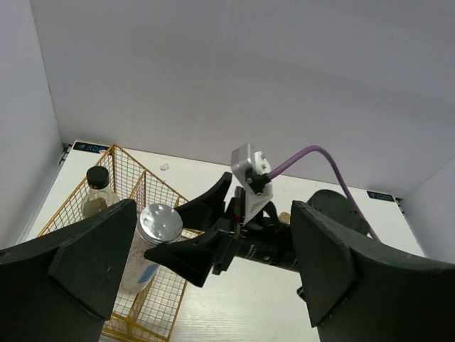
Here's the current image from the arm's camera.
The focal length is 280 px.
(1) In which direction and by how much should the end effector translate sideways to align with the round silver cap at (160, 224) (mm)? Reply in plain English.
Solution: For the fingers to line up with the round silver cap at (160, 224), the hand should shift 71 mm to the left.
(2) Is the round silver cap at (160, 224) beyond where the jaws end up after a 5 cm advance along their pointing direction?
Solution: yep
